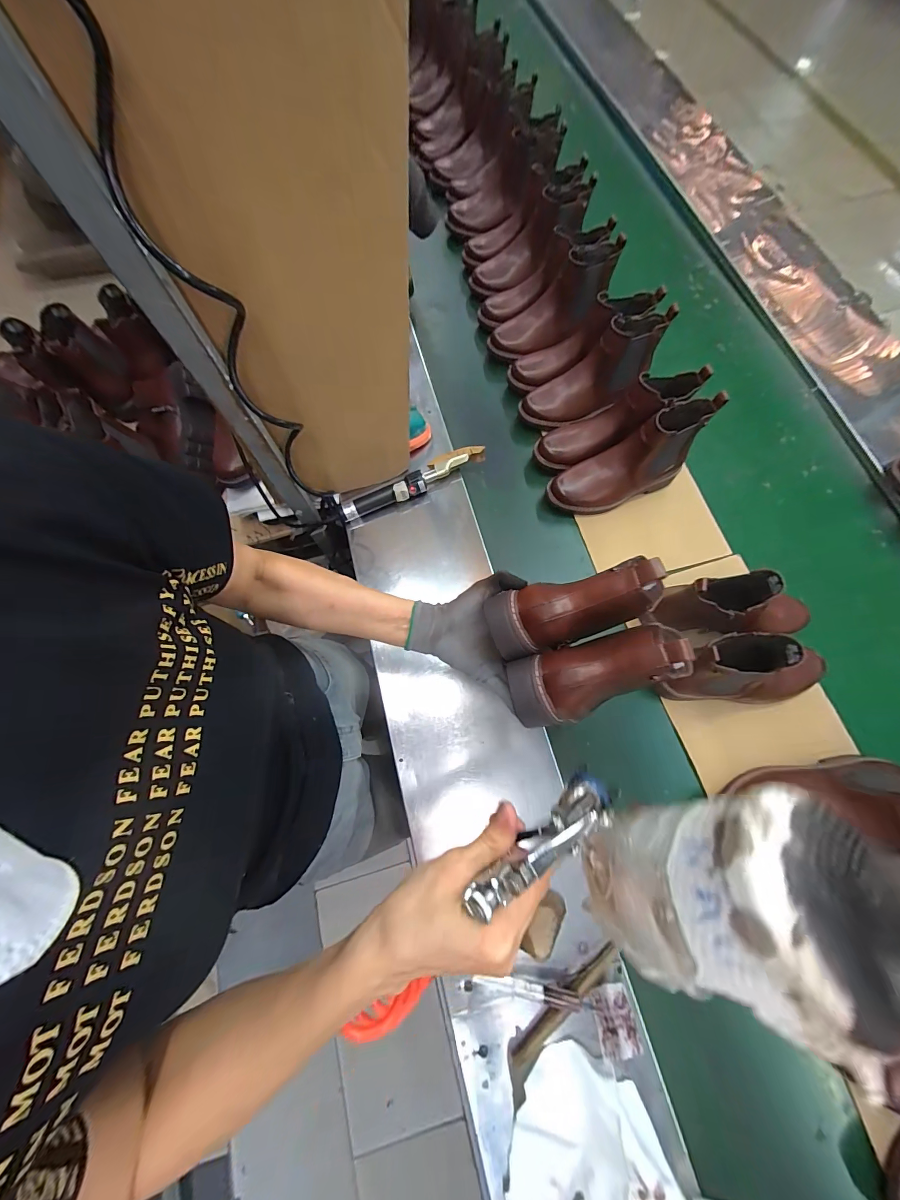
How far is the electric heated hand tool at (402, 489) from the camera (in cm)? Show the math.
Opposite edges: (342, 517), (482, 452)
Actual size across the view ≈ 27.5 cm
Size in the image = √((482 - 342)² + (517 - 452)²) = 154 px
Focal length ≈ 380 px
Distance = focal length × actual size / size in the image = 380 × 27.5 / 154 = 67.9 cm
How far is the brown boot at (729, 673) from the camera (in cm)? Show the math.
Opposite edges: (659, 682), (819, 681)
Actual size across the view ≈ 22.8 cm
Size in the image = √((819 - 659)² + (682 - 681)²) = 160 px
Distance = focal length × actual size / size in the image = 380 × 22.8 / 160 = 54.1 cm
